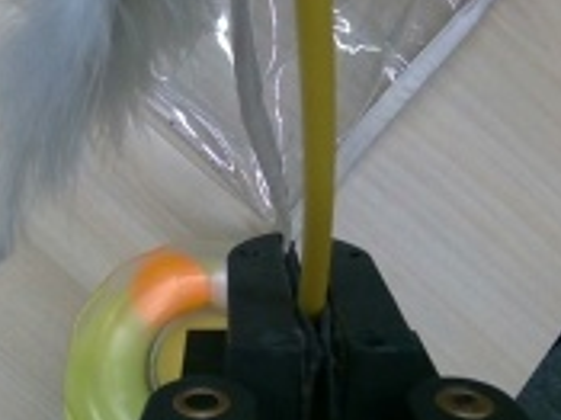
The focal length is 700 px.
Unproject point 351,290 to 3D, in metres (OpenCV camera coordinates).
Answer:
(0.009, 0.011, 0.094)

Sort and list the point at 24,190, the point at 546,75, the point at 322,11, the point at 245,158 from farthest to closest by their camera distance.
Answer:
1. the point at 546,75
2. the point at 245,158
3. the point at 24,190
4. the point at 322,11

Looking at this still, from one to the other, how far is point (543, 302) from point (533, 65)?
0.382 ft

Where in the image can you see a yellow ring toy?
(104, 376)

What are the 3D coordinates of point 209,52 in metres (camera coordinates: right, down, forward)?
(-0.032, -0.070, 0.317)

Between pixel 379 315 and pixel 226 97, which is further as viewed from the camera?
pixel 226 97

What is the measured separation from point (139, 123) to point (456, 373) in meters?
0.178

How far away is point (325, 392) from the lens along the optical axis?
0.084m

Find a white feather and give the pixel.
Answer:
(65,65)

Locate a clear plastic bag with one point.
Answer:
(405, 11)

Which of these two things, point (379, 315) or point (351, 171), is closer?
point (379, 315)

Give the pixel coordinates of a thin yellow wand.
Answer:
(315,75)

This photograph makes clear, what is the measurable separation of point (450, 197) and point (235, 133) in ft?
0.340

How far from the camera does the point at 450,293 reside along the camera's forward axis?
31.9cm

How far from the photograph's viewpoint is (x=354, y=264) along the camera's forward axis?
0.353ft

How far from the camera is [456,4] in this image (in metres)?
0.344

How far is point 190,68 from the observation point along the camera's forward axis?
31.2 centimetres

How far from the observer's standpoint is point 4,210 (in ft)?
0.930

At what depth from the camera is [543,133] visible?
13.66 inches

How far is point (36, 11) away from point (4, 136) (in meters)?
0.059

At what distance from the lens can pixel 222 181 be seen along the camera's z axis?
0.306m
